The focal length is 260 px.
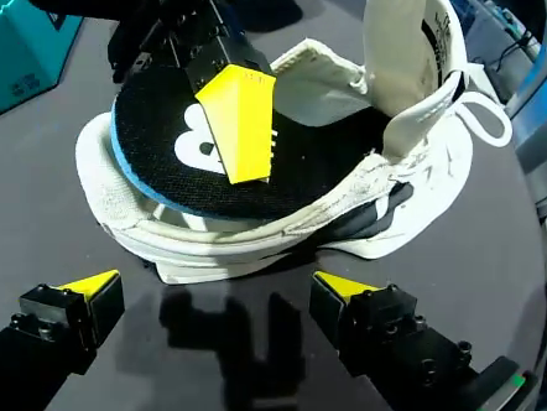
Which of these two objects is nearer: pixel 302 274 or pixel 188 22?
pixel 188 22

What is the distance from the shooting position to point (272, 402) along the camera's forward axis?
15.4 centimetres

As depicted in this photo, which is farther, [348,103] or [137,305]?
[137,305]

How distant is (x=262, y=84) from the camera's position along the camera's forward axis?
0.270 feet

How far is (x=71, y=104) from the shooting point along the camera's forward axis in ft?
0.72

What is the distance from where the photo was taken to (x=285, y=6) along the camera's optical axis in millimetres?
301

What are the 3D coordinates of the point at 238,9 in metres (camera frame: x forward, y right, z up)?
(0.292, -0.039, 0.275)

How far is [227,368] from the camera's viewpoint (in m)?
0.16

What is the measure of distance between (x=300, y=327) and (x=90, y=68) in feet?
1.20

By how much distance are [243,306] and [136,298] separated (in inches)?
3.14

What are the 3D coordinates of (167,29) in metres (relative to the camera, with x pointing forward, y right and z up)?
(0.091, -0.045, 0.079)

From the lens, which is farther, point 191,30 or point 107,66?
point 107,66

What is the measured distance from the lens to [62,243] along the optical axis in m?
0.17

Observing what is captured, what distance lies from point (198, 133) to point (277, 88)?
0.06 m

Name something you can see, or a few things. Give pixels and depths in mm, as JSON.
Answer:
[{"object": "insole", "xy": [166, 162], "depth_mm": 77}]

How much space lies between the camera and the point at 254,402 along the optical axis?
153 millimetres

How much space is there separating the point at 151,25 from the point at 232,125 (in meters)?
0.08

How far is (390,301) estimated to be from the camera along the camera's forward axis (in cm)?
7.3
